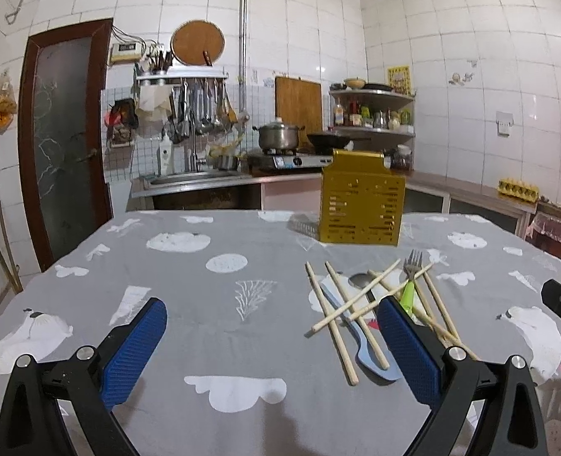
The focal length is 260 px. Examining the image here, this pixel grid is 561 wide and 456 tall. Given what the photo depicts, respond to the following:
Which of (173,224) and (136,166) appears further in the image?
(136,166)

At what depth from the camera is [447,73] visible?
1.436 m

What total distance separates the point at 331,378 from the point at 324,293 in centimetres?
13.0

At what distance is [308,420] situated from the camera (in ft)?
0.464

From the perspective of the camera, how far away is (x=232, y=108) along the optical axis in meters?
1.589

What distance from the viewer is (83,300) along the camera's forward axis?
238 mm

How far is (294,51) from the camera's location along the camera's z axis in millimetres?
1680

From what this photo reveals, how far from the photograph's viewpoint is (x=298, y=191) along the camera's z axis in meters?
1.408

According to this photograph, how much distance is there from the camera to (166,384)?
0.162 metres

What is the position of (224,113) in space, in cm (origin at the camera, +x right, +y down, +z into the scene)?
(-35.9, -74.3, 151.4)

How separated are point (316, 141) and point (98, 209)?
4.922 feet

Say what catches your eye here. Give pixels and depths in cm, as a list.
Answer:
- wooden chopsticks (332,324): 24.0 cm
- dark spoon bowl (360,281): 32.3 cm
- pale blue spoon (370,360): 19.3 cm

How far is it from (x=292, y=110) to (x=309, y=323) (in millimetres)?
1843

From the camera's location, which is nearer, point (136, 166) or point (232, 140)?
point (136, 166)

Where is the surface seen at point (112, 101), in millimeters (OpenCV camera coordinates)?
(-1007, -766, 1163)

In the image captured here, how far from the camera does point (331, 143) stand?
63.59 inches

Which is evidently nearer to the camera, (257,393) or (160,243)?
(257,393)

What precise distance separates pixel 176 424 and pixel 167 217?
50.0 centimetres
